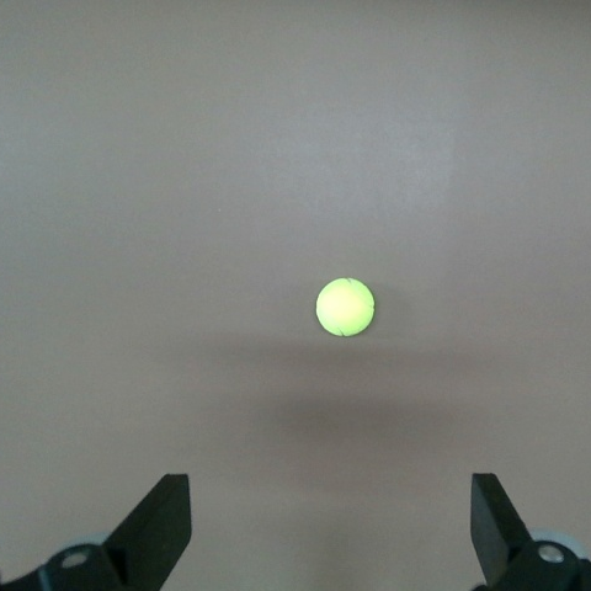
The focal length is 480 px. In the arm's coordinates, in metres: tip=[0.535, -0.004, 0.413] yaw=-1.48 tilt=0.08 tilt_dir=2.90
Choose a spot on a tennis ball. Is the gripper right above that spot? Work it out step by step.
Tennis ball: pixel (346, 302)
Where the gripper would land: (361, 303)
Error right in the picture ≈ -0.017 m
Error up in the picture ≈ 0.003 m
Picture right, in the arm's axes = (cos(yaw), sin(yaw)) = (cos(-1.48), sin(-1.48)) = (0.091, -0.996)
Picture up, in the arm's axes = (-sin(yaw), cos(yaw)) = (0.996, 0.091)
Move = error right × picture right + error up × picture up = -0.017 × (0.091, -0.996) + 0.003 × (0.996, 0.091) = (0.001, 0.017) m
Goal = tip + move = (0.535, -0.004) + (0.001, 0.017) = (0.536, 0.013) m
Distance to move = √(0.001² + 0.017²) = 0.017 m
Lined up (within 0.02 m)? 0.017 < 0.02, so yes
